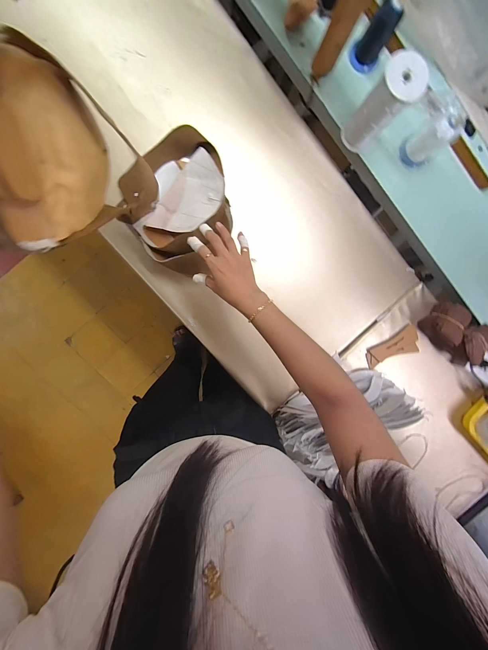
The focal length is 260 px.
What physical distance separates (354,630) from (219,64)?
2.843 feet

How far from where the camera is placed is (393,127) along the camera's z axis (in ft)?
1.886

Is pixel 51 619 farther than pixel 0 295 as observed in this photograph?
No

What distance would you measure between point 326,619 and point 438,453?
775mm

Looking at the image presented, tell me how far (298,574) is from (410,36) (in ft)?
3.141

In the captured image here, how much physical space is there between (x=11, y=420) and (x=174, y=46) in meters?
1.563

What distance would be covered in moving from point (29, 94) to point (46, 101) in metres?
0.018

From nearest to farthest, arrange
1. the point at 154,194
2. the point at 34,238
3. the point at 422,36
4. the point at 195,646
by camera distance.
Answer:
1. the point at 195,646
2. the point at 34,238
3. the point at 154,194
4. the point at 422,36

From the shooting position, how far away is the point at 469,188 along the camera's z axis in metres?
0.651

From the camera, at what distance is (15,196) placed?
0.319 metres

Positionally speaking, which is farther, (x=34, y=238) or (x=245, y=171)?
(x=245, y=171)

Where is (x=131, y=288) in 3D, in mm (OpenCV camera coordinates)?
(-564, -181, 1307)

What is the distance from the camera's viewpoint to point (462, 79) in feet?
1.936

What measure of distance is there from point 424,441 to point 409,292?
40.5cm

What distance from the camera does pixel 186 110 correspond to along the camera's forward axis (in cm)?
57.0

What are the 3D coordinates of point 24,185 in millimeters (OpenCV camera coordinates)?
(-278, -177, 329)

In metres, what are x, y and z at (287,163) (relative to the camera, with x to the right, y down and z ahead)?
(0.103, -0.387, 0.622)

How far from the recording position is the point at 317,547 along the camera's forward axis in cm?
19.6

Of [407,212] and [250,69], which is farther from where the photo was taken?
[407,212]

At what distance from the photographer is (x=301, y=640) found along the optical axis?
0.151 meters

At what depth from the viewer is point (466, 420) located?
0.712 metres

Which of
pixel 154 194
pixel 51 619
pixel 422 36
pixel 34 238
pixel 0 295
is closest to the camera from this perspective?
pixel 51 619

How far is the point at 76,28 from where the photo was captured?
0.534 m
